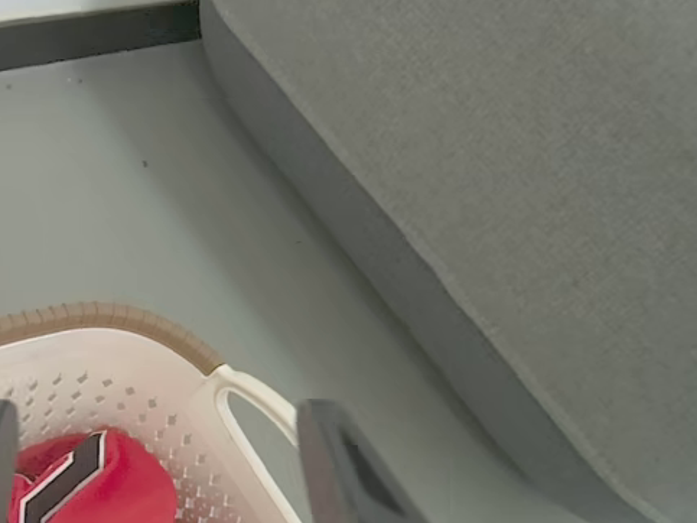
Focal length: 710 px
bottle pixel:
Bottle not found.
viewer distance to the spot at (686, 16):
16 inches.
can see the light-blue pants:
False.
